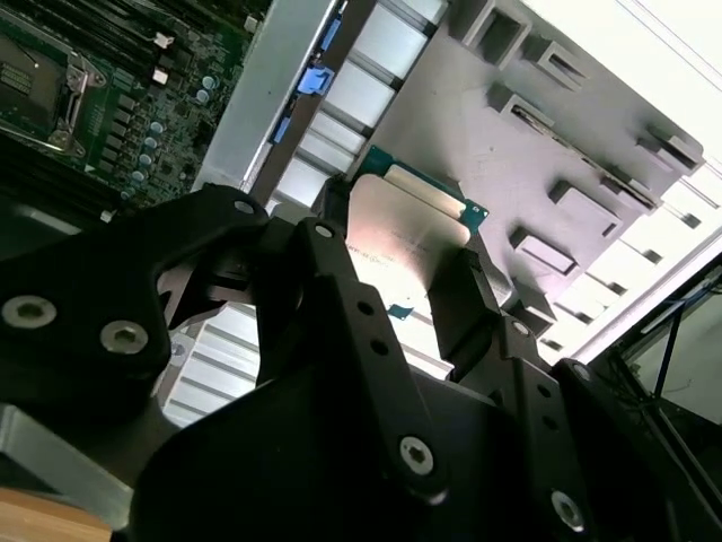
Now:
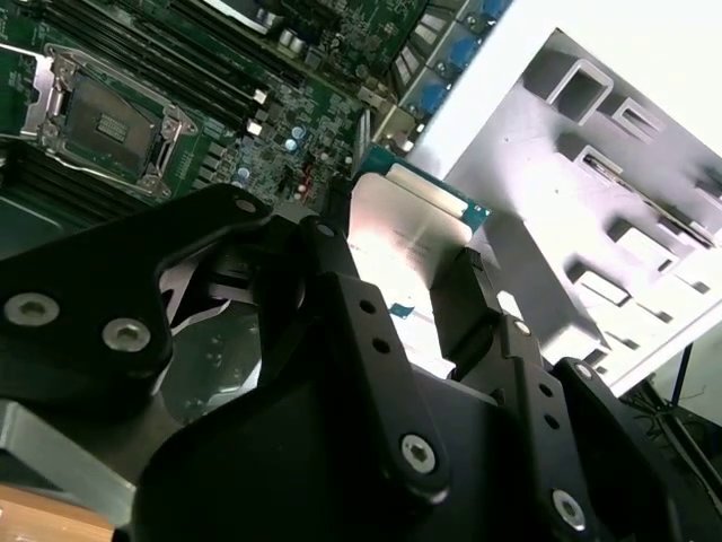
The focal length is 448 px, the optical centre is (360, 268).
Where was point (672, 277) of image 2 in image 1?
[622, 244]
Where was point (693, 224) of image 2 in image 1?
[632, 182]
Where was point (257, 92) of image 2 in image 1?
[158, 35]
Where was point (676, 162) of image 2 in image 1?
[614, 116]
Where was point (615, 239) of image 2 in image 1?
[555, 201]
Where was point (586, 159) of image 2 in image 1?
[514, 111]
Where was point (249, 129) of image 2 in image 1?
[155, 77]
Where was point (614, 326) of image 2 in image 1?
[563, 297]
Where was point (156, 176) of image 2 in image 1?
[66, 132]
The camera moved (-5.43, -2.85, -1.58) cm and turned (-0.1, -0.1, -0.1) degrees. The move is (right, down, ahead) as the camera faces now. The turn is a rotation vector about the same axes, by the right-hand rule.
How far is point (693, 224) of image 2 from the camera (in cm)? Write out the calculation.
In image 1: (632, 182)
Lens distortion: small
With the camera's turn undone = (632, 182) rotated by (0.1, 0.1, 0.1) degrees = (633, 182)
Shift in x = 633 - 693 = -60 px
Pixels from centre = 633 - 360 = 273 px
Depth = (focal length · move right - pixels from centre · move ahead) / shift = (448 · (-5.43) - 273 · (-1.58)) / (-60) = (-2432.64 - (-431.34)) / (-60) = -2001.3 / (-60) = 33.4 cm
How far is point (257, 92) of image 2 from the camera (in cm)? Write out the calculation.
In image 1: (158, 35)
Lens distortion: small
With the camera's turn undone = (158, 35) rotated by (0.1, 0.1, 0.1) degrees = (159, 34)
Shift in x = 159 - 257 = -98 px
Pixels from centre = 159 - 360 = -201 px
Depth = (focal length · move right - pixels from centre · move ahead) / shift = (448 · (-5.43) - (-201) · (-1.58)) / (-98) = (-2432.64 - 317.58) / (-98) = -2750.22 / (-98) = 28.1 cm
